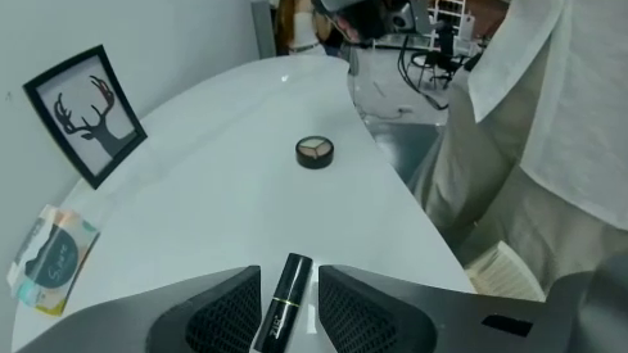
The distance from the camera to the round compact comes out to 0.236 meters.
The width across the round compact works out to 0.046 meters.
